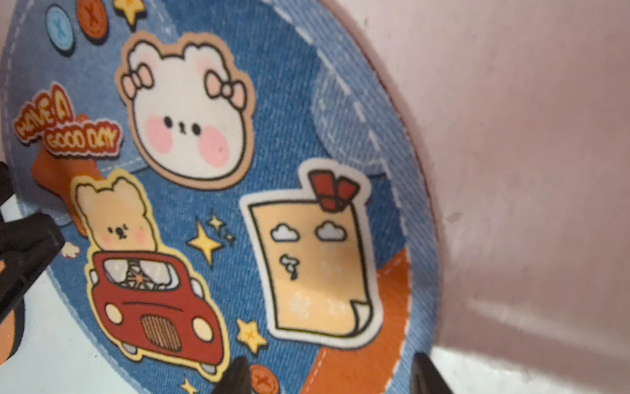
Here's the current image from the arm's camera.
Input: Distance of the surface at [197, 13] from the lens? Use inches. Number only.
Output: 4.0
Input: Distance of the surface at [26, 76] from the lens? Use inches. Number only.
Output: 5.8
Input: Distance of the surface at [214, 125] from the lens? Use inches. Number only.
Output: 4.5
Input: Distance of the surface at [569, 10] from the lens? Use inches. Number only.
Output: 2.5
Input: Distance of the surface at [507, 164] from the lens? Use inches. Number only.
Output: 3.2
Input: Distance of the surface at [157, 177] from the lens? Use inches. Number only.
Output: 5.3
